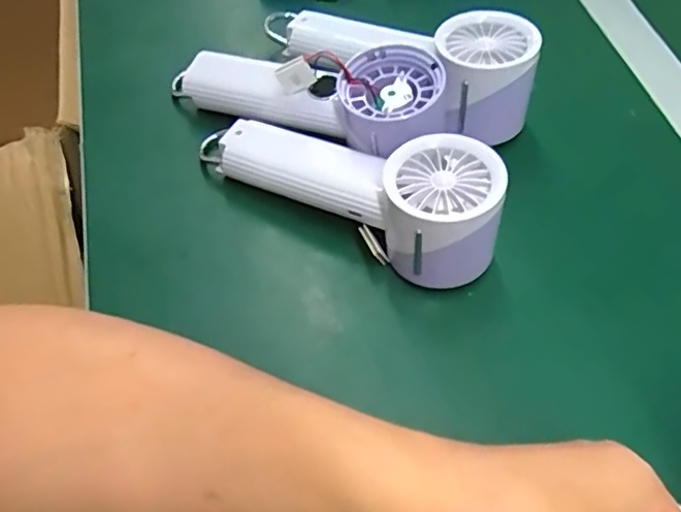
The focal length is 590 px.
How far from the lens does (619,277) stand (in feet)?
1.153

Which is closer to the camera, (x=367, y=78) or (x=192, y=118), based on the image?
(x=367, y=78)

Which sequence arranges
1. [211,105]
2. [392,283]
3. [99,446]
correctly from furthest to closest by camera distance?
[211,105], [392,283], [99,446]

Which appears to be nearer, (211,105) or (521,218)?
(521,218)

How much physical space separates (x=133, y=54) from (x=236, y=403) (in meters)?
0.391

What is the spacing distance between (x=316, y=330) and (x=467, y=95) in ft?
0.550

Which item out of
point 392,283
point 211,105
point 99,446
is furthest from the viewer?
point 211,105

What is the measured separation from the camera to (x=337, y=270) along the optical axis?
35.3 cm

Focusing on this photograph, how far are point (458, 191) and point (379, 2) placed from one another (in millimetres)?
255

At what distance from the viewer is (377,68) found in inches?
14.20

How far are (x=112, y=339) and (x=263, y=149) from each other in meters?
0.153

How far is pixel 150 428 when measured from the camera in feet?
0.761

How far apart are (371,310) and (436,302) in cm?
3.7

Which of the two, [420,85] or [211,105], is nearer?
[420,85]

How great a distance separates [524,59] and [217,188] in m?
0.203

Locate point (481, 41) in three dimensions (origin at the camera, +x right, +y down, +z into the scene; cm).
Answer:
(8.6, -13.1, 36.3)

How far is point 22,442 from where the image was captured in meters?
0.231

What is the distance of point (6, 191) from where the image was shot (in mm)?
405

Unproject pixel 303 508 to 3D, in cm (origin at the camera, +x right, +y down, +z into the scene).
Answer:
(-1.4, 9.5, 22.3)

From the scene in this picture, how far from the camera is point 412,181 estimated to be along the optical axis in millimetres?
309

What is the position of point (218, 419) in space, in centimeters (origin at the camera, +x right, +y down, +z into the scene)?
(-4.8, 6.4, 23.2)

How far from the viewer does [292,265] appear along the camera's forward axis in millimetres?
357

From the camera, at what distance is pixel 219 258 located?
1.176 ft
